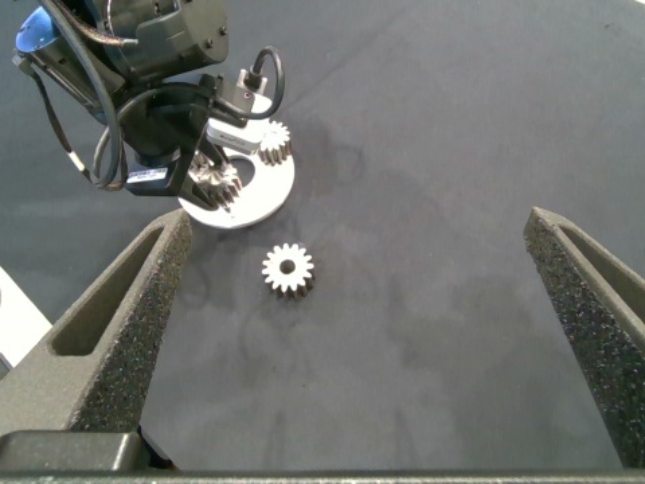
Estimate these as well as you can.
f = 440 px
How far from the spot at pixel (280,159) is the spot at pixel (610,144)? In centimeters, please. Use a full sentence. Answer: The actual distance between the spot at pixel (610,144) and the spot at pixel (280,159) is close to 37.6 centimeters.
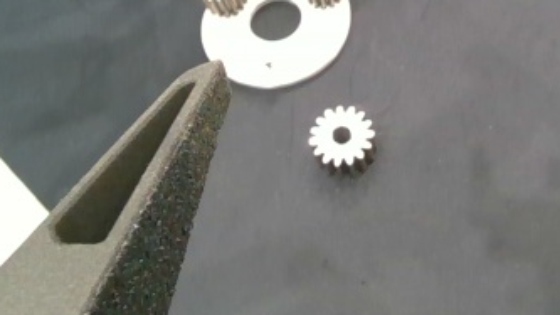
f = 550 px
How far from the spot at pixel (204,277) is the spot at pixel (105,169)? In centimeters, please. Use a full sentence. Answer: The actual distance between the spot at pixel (105,169) and the spot at pixel (204,277) is close to 36.3 centimeters.
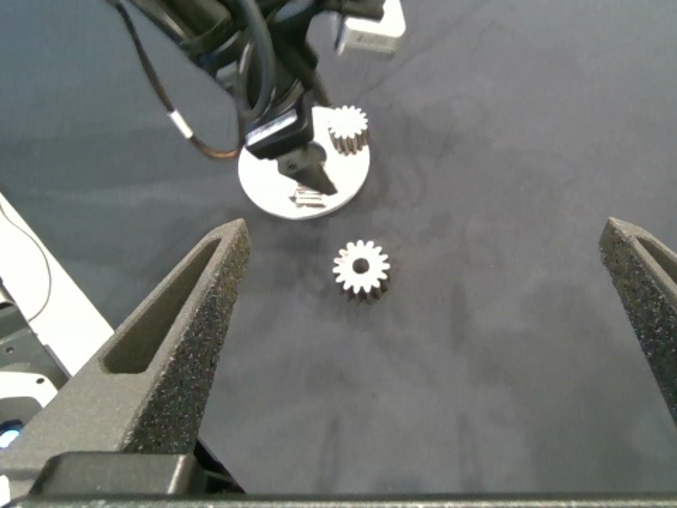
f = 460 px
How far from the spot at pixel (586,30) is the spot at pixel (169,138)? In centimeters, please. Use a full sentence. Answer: The actual distance between the spot at pixel (169,138) and the spot at pixel (586,30) is close to 50.0 centimeters.
